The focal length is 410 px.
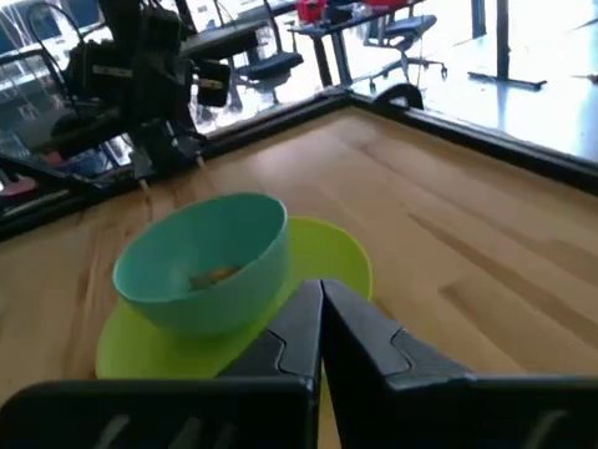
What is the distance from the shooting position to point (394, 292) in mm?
347

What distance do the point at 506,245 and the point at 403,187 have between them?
0.495 feet

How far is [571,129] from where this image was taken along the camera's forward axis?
240.1 centimetres

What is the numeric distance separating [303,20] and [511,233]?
3020 mm

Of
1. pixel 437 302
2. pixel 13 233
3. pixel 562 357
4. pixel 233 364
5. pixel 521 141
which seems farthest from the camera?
pixel 13 233

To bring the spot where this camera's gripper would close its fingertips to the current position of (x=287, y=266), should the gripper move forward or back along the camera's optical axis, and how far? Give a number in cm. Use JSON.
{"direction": "forward", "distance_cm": 22.0}

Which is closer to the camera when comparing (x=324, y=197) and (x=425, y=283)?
(x=425, y=283)

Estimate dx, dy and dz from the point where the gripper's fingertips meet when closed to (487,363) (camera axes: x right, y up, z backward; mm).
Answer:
(118, -73, -162)

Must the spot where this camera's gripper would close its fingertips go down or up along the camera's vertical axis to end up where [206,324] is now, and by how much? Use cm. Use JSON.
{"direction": "down", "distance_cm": 5.2}

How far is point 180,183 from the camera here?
685 mm

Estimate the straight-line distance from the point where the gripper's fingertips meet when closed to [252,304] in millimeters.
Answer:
194

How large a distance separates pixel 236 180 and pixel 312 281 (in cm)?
54.5

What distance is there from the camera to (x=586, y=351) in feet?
0.856

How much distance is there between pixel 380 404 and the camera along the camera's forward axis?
6.0cm

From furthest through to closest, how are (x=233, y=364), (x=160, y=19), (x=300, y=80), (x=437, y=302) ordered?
(x=300, y=80)
(x=160, y=19)
(x=437, y=302)
(x=233, y=364)

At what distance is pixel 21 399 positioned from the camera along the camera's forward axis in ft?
0.112

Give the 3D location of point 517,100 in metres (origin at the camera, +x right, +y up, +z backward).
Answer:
(1.558, 0.885, -2.930)

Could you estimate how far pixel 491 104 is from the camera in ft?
9.889

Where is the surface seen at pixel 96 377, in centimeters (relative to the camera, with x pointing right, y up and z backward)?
(-17.7, -13.3, -34.4)

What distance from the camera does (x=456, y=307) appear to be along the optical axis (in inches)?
12.46

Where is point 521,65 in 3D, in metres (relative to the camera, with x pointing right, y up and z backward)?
(1.855, 1.328, -3.429)

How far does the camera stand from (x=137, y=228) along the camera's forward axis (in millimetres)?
580

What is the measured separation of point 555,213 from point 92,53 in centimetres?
55.8

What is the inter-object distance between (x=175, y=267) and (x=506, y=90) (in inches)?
134.11

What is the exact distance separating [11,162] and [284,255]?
0.569m

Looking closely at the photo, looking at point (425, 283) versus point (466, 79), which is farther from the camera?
point (466, 79)
